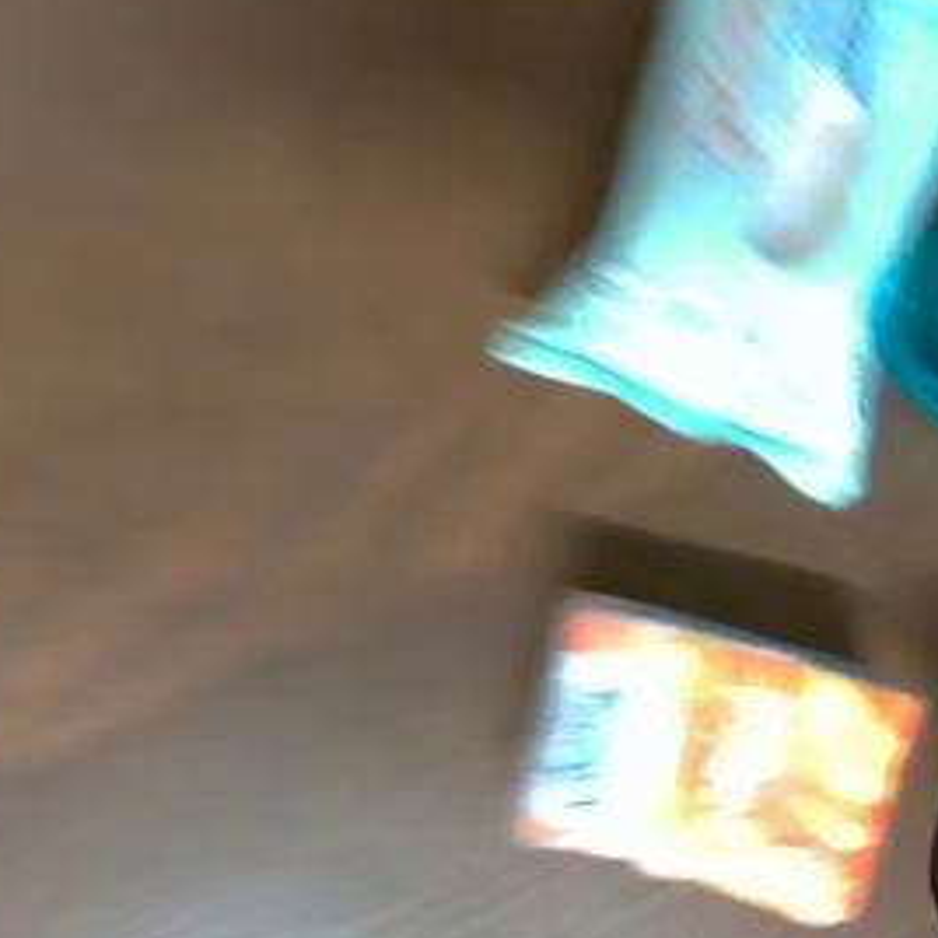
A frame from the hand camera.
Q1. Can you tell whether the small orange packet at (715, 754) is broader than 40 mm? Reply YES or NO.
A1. YES

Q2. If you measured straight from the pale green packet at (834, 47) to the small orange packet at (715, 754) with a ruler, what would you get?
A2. approx. 161 mm

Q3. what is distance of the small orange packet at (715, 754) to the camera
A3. approx. 251 mm

